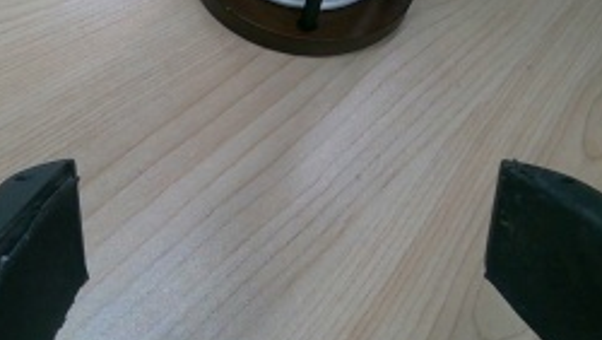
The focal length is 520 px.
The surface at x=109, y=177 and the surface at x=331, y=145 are 8.6 cm apart.
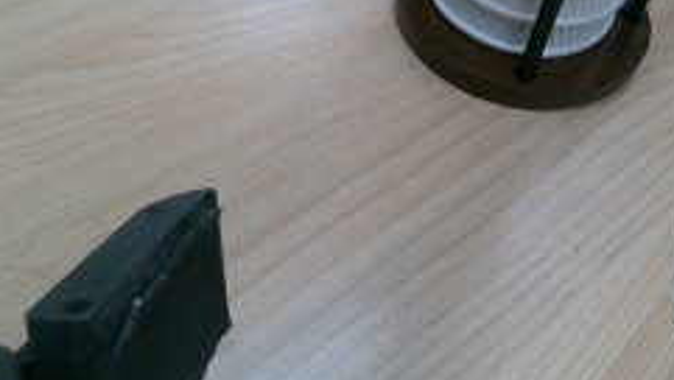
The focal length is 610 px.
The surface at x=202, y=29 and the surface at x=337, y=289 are 12.1 cm apart.
